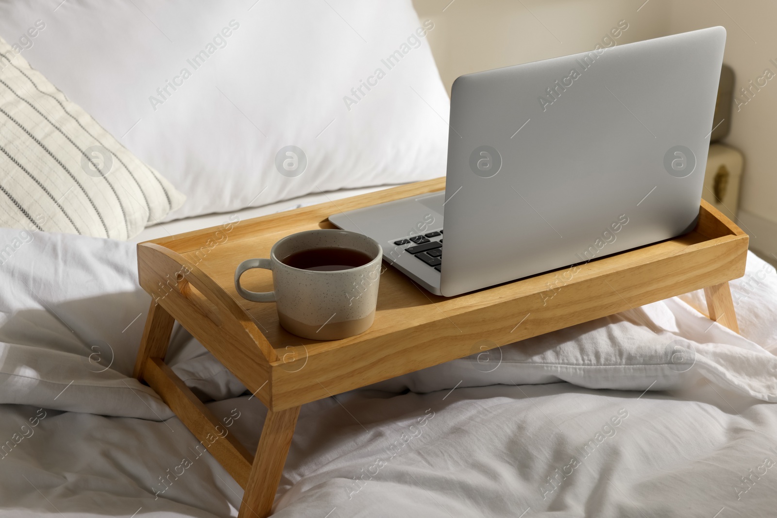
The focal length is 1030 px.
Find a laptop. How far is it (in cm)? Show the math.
Position in the image: (559, 166)
Edges: (385, 256), (718, 79)
Span in pixels = √((718 - 385)² + (256 - 79)²) = 377 px
Actual span ≈ 32.7 cm
Distance = focal length · actual span / span in pixels = 1030 · 32.7 / 377 = 89.3 cm
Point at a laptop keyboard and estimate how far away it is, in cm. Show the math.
Position in the image: (425, 248)
Edges: (398, 239), (441, 255)
Span in pixels = √((441 - 398)² + (255 - 239)²) = 46 px
Actual span ≈ 4.3 cm
Distance = focal length · actual span / span in pixels = 1030 · 4.3 / 46 = 96.3 cm
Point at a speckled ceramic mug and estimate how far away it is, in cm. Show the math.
Position in the image: (320, 288)
Edges: (235, 277), (376, 291)
Span in pixels = √((376 - 235)² + (291 - 277)²) = 142 px
Actual span ≈ 11.5 cm
Distance = focal length · actual span / span in pixels = 1030 · 11.5 / 142 = 83.4 cm
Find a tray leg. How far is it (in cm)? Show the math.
Position in the image: (154, 338)
Edges: (139, 380), (164, 308)
Span in pixels = √((164 - 139)² + (380 - 308)²) = 76 px
Actual span ≈ 7.4 cm
Distance = focal length · actual span / span in pixels = 1030 · 7.4 / 76 = 100.3 cm
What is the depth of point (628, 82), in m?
0.879
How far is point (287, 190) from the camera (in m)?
1.324
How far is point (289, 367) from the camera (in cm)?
80.6
